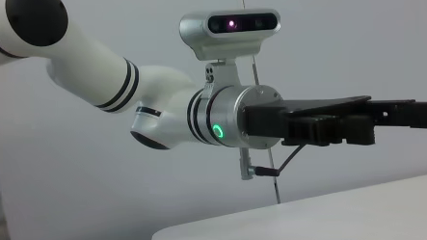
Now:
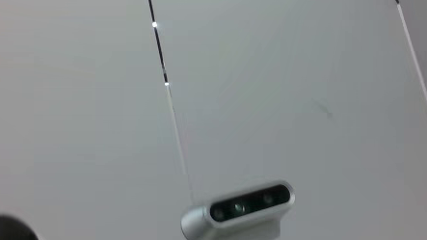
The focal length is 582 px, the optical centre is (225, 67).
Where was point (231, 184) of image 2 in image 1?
out of view
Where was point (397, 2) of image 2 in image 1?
out of view
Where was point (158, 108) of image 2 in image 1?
out of view
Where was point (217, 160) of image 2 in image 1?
out of view
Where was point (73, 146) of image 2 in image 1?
out of view
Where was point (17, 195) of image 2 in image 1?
out of view
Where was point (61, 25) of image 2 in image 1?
out of view
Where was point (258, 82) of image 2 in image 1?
out of view
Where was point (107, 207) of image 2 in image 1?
out of view
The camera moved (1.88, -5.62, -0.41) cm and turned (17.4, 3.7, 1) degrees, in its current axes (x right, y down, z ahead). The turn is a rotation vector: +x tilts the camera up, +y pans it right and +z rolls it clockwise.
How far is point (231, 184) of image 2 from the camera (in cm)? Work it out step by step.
Match in image 1: out of view, so can't triangulate
Estimated depth ≈ 87.2 cm
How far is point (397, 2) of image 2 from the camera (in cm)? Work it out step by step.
Match in image 1: out of view, so can't triangulate
Estimated depth ≈ 98.7 cm
